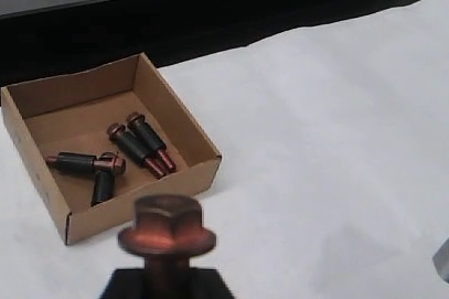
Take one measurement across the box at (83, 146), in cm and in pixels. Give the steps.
Real size ≈ 15.6 cm
Endpoints: (27, 170), (184, 106)
Size in the image = √((184 - 27)² + (170 - 106)²) = 170 px
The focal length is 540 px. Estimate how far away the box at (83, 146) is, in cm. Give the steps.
Distance = focal length · real size / size in the image = 540 · 15.6 / 170 = 49.6 cm
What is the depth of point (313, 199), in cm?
53.3
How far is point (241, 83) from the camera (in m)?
0.622
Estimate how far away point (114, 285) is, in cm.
10.6
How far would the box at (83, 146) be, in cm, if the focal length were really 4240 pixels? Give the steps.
Distance = focal length · real size / size in the image = 4240 · 15.6 / 170 = 389.1 cm
